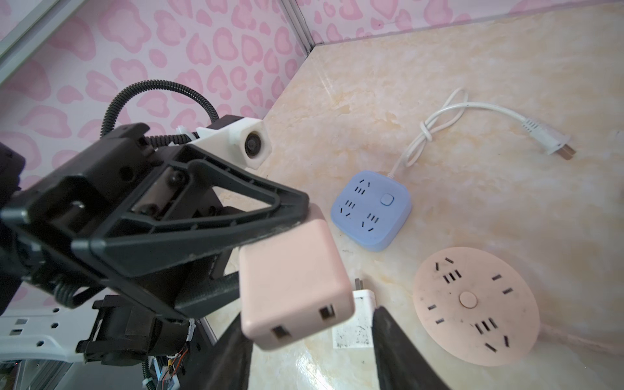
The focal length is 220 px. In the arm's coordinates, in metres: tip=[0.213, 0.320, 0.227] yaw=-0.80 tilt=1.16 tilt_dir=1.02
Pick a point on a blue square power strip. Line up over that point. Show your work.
Blue square power strip: pixel (371, 210)
Where the gripper would land: (311, 320)
Offset right in the picture ≈ -0.002 m
Offset up in the picture ≈ 0.153 m
Picture right, in the arm's axes = (cos(yaw), sin(yaw)) = (cos(-0.80), sin(-0.80)) = (0.697, -0.717)
Picture up, in the arm's axes = (-sin(yaw), cos(yaw)) = (0.717, 0.697)
Move = offset right × picture right + offset up × picture up = -0.002 × (0.697, -0.717) + 0.153 × (0.717, 0.697) = (0.108, 0.108) m
Goal = tip + move = (0.213, 0.320) + (0.108, 0.108) = (0.321, 0.428) m
Distance to move = √(0.108² + 0.108²) = 0.153 m
Lined up to begin with (within 0.02 m)? 0.153 ≥ 0.02, so no
